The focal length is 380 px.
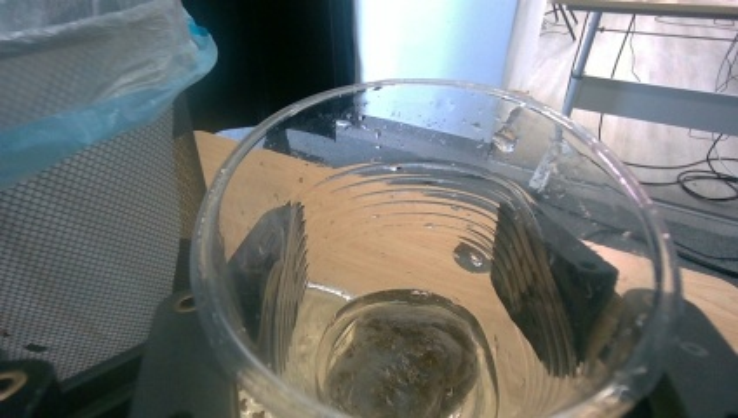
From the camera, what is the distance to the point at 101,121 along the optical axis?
0.639 ft

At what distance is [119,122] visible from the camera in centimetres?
20.1

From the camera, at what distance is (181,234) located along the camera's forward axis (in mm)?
292

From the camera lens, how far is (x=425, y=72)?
184.4 cm
